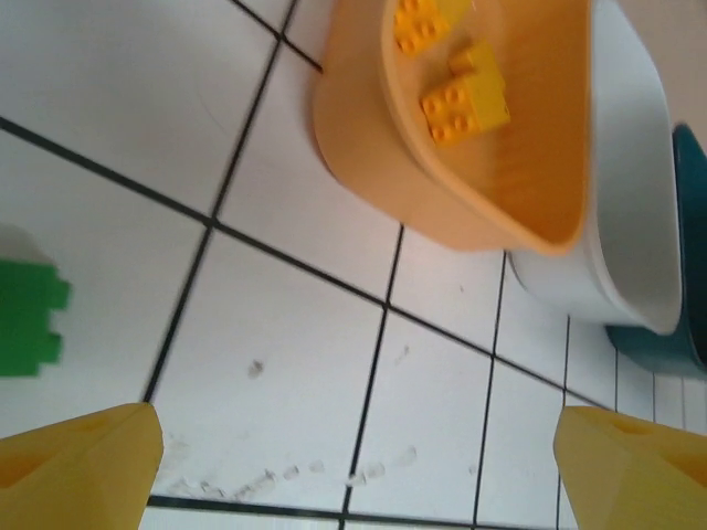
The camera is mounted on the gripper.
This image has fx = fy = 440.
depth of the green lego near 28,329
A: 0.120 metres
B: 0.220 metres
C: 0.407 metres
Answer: A: 0.120 metres
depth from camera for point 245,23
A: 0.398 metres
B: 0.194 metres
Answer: B: 0.194 metres
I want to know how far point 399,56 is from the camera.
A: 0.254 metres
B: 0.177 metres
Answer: A: 0.254 metres
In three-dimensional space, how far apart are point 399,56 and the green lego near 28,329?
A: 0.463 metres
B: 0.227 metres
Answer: B: 0.227 metres
